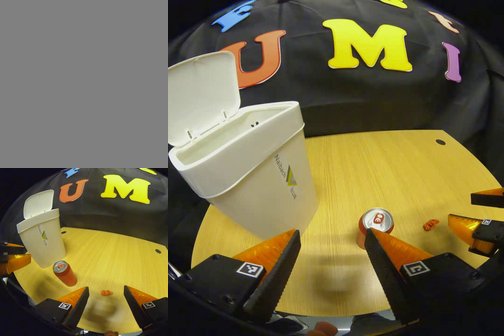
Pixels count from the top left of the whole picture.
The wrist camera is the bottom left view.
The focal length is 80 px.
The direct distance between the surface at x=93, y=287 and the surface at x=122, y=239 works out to 42 cm.
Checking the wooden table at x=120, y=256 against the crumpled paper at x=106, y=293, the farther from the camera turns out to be the wooden table.
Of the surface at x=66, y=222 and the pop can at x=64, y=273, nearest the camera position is the pop can at x=64, y=273.
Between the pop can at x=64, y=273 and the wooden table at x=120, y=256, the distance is 29 cm.
